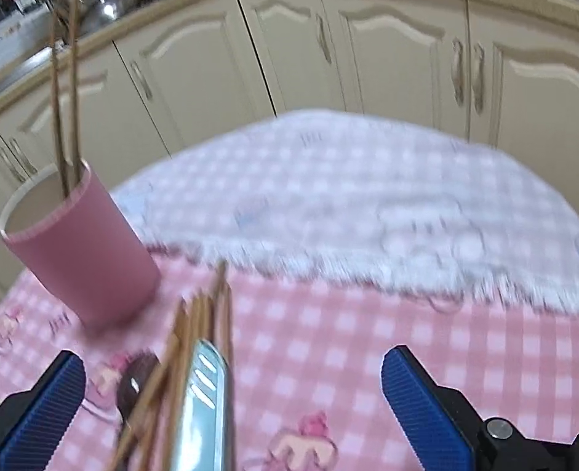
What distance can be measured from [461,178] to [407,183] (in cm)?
4.7

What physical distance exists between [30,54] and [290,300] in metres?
1.57

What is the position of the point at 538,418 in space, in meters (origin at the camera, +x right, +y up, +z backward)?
(0.141, -0.096, -0.157)

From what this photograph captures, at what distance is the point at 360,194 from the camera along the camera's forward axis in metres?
0.30

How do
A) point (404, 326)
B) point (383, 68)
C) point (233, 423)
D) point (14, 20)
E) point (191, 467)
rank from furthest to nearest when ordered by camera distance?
point (14, 20) → point (383, 68) → point (404, 326) → point (233, 423) → point (191, 467)

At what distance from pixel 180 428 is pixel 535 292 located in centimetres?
22.9

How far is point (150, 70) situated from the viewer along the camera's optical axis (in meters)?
1.02

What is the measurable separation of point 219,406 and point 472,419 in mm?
155

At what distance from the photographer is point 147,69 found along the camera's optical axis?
1.01 meters

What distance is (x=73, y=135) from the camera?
0.22 metres

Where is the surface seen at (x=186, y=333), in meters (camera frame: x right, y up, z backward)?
(-0.067, -0.064, -0.236)

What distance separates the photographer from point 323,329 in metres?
0.23

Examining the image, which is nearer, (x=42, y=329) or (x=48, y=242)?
(x=48, y=242)

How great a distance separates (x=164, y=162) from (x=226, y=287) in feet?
0.68

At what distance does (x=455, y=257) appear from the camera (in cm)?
23.8

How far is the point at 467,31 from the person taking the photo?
0.56 m

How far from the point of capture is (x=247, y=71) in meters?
1.23

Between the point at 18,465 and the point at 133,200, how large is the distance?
34.1 cm

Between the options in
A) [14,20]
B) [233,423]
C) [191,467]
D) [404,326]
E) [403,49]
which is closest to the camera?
[191,467]

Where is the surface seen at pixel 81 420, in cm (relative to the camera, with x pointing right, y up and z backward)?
(-13.9, -12.9, -21.0)

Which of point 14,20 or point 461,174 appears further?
point 14,20

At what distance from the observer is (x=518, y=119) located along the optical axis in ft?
1.93

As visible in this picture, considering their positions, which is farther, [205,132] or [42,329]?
[205,132]
